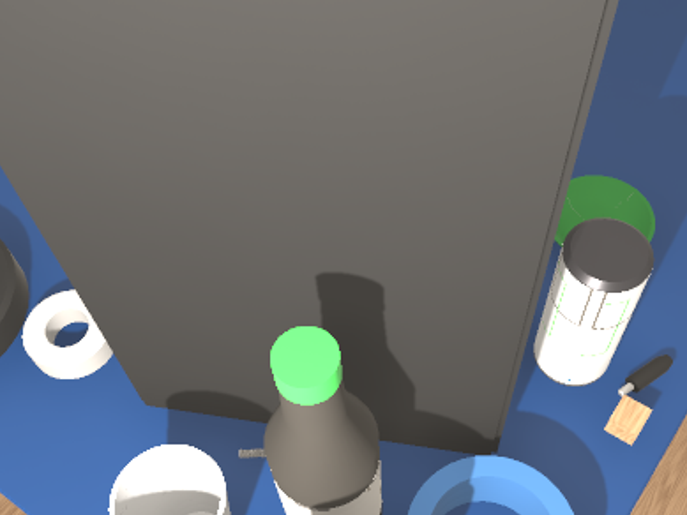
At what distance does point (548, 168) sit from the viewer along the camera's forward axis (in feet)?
1.088

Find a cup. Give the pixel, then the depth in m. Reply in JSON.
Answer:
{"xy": [173, 510], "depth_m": 0.552}

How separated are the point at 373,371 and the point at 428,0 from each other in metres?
0.269

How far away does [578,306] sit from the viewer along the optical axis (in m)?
0.520

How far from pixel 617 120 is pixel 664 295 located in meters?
0.174

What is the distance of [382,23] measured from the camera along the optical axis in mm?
289

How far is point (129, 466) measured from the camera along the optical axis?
1.622ft

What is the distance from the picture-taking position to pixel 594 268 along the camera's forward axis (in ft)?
1.645

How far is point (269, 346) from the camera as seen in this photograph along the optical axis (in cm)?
50.1

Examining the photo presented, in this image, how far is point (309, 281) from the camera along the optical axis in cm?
43.2

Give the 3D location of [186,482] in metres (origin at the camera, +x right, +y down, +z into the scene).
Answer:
(-0.097, 0.139, 0.532)

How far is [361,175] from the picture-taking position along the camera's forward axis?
0.356 m

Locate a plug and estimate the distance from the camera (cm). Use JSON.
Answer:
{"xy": [647, 374], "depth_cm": 59.4}

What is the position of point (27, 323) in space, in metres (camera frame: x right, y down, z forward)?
(-0.231, 0.049, 0.636)
